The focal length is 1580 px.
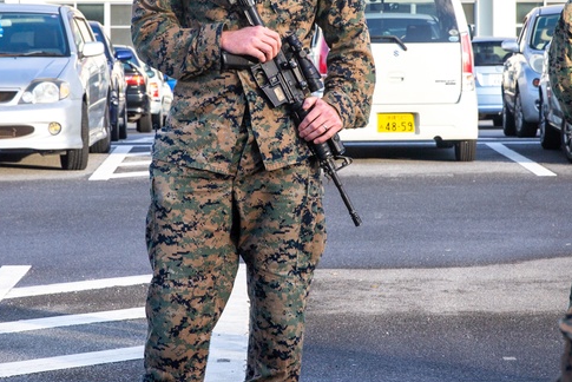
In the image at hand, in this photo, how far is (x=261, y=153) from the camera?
484 centimetres

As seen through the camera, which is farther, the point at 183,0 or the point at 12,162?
the point at 12,162

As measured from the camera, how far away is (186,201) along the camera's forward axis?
15.9ft

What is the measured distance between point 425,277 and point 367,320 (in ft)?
4.65

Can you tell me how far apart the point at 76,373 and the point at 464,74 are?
10163mm

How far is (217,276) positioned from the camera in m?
4.92

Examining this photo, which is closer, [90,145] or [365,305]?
[365,305]

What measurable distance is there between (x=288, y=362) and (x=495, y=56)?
24296 millimetres

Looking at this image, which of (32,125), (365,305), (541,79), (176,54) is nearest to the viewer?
(176,54)

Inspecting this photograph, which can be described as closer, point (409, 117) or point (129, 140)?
point (409, 117)

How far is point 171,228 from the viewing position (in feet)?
15.9

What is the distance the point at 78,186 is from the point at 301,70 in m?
9.40

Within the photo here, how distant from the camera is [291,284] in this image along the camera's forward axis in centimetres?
490

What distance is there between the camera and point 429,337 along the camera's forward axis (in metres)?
7.55

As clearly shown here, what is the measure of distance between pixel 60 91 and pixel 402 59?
3.57 meters

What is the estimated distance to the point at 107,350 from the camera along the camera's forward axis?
23.6ft

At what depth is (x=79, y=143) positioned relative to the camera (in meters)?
15.3

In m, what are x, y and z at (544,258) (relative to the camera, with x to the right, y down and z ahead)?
(1.63, 0.43, 10.02)

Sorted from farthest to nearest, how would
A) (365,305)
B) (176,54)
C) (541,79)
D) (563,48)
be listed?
(541,79) → (365,305) → (563,48) → (176,54)

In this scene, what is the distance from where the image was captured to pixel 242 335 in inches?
299

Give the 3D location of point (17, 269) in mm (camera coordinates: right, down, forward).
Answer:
(-1650, 482, 9632)

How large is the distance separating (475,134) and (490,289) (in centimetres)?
745

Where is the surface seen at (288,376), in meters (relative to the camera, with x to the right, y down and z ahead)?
(0.01, 0.58, 4.96)
